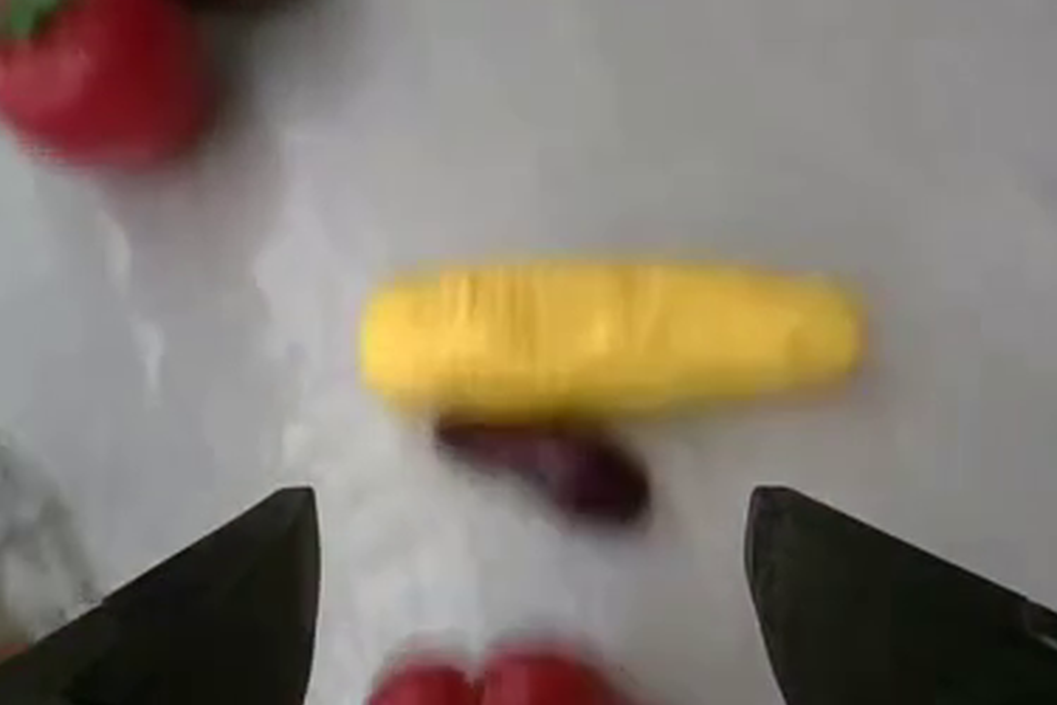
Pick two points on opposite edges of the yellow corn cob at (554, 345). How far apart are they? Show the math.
True size ≈ 11.8 cm
Edges: (359, 345), (866, 345)
Size in pixels = 866 - 359 = 507 px
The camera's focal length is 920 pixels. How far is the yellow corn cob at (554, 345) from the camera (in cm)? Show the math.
Depth = focal length · true size / size in pixels = 920 · 11.8 / 507 = 21.4 cm
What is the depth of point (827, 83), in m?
0.25
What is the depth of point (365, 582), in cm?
23.5
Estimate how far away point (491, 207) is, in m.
0.27
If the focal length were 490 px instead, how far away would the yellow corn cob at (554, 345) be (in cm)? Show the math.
Depth = focal length · true size / size in pixels = 490 · 11.8 / 507 = 11.4 cm
